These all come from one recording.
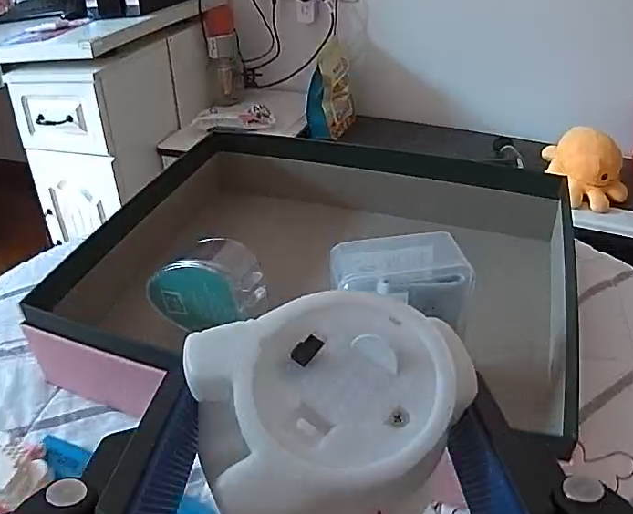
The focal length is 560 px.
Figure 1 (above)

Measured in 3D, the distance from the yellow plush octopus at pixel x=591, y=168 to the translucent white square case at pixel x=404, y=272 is 96.6 centimeters.
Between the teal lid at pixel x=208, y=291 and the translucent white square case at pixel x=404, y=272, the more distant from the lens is the teal lid.
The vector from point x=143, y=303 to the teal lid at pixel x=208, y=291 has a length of 7.4 centimeters.
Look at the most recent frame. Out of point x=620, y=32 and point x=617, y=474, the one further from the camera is point x=620, y=32.
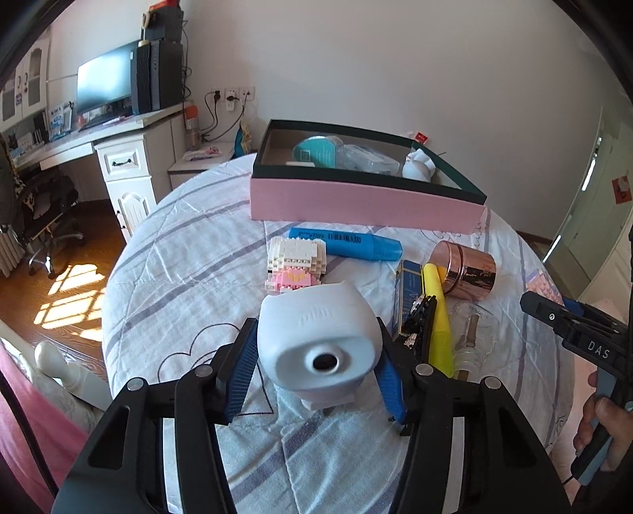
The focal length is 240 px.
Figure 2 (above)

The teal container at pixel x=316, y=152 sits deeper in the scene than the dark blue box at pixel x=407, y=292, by 14.0 centimeters.
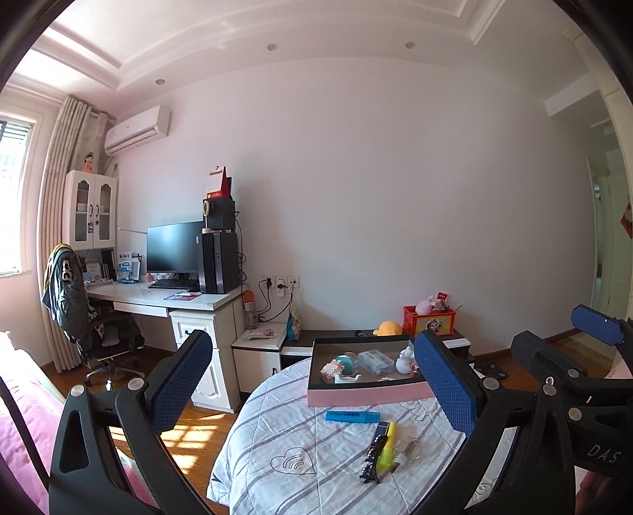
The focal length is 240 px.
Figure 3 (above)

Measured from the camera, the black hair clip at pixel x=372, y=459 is 26.5 centimeters away.
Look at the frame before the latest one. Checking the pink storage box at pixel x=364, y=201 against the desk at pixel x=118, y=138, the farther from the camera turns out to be the desk.
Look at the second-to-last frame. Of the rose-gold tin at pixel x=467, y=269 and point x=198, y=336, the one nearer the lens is point x=198, y=336.
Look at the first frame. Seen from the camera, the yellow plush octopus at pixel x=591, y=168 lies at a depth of 102.7 centimeters.
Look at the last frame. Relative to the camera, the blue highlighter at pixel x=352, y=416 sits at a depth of 38.2 centimeters.
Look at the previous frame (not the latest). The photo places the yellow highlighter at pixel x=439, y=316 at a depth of 14.7 centimeters.
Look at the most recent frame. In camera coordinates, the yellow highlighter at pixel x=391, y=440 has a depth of 29.7 centimeters.
